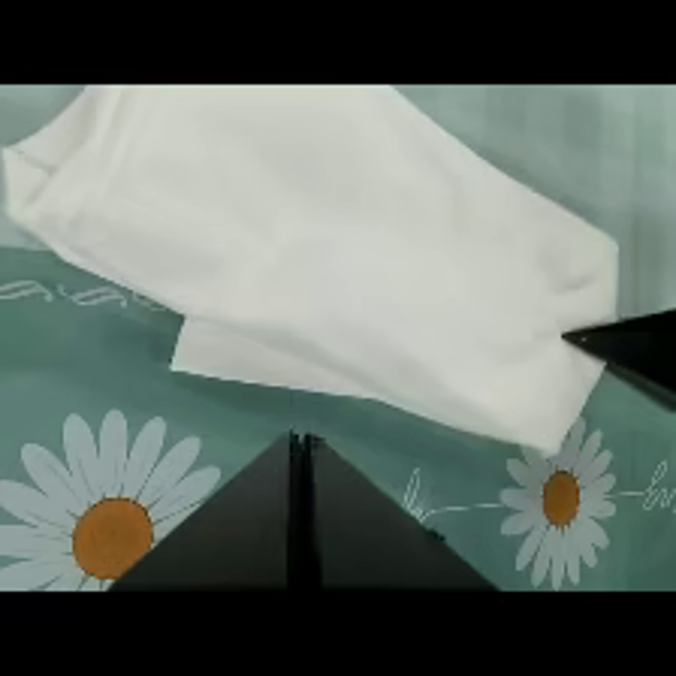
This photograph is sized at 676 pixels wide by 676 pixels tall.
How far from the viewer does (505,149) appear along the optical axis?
475 millimetres

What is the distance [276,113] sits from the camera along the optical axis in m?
0.38

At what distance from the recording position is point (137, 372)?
0.35 metres

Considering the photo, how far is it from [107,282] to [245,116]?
11.1cm

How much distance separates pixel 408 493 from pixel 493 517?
0.239ft

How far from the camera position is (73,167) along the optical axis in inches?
12.97

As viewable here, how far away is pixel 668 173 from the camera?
1.859 feet

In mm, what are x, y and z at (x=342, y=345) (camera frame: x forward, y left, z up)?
(389, -15, 2)

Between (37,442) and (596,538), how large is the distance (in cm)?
39.1

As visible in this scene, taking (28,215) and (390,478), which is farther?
(390,478)

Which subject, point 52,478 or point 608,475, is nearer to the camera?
point 52,478

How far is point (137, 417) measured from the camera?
34.7 centimetres

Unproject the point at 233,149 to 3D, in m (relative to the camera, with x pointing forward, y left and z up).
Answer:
(0.364, 0.041, 0.101)

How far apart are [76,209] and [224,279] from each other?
7.7 centimetres

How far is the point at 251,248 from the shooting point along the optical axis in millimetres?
367

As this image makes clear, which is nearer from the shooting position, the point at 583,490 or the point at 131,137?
the point at 131,137

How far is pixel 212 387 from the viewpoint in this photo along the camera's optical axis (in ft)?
1.20

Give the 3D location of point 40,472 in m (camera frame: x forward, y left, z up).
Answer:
(0.324, 0.123, -0.055)

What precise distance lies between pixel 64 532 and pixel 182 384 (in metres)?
0.09

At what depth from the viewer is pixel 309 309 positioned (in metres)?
0.38

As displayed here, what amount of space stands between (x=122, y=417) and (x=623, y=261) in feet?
1.27
